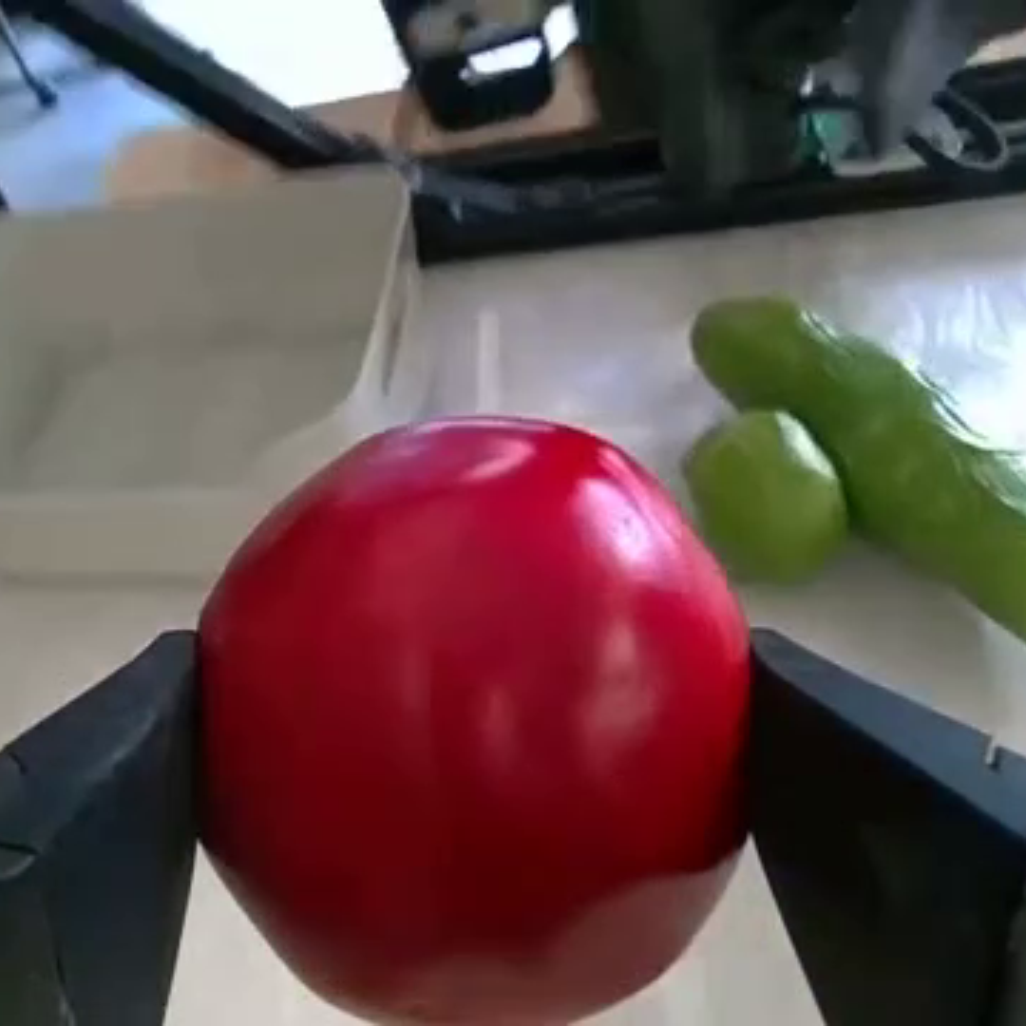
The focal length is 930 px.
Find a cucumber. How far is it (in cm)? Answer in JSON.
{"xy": [950, 500], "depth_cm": 25.7}
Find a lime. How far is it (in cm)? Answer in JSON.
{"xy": [762, 480], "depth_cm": 27.3}
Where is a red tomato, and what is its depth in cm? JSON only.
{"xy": [477, 628], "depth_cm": 8.8}
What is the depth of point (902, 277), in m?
0.367
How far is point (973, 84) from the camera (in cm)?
40.4
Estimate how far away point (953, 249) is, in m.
0.371
